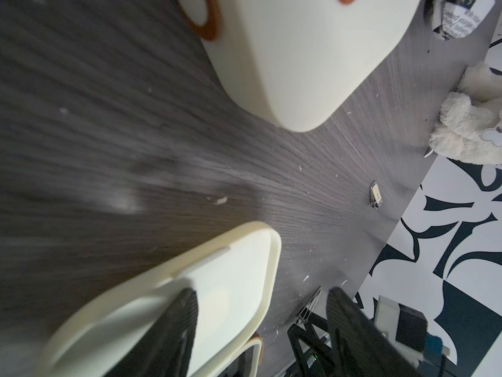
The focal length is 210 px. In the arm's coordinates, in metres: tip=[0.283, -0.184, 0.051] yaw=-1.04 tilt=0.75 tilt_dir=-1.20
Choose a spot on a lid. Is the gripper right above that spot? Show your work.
Lid: at (228, 260)
Where the gripper would land: (228, 268)
Gap right in the picture ≈ 0.002 m
Gap up in the picture ≈ 0.005 m
Picture right, in the arm's axes = (cos(yaw), sin(yaw)) = (cos(-1.04), sin(-1.04)) = (0.506, -0.862)
Picture up, in the arm's axes = (-sin(yaw), cos(yaw)) = (0.862, 0.506)
Move = gap right × picture right + gap up × picture up = 0.002 × (0.506, -0.862) + 0.005 × (0.862, 0.506) = (0.005, 0.001) m
Goal = tip + move = (0.283, -0.184) + (0.005, 0.001) = (0.288, -0.183) m
Length of the move = √(0.005² + 0.001²) = 0.005 m
Lined up (within 0.02 m)? 0.005 < 0.02, so yes
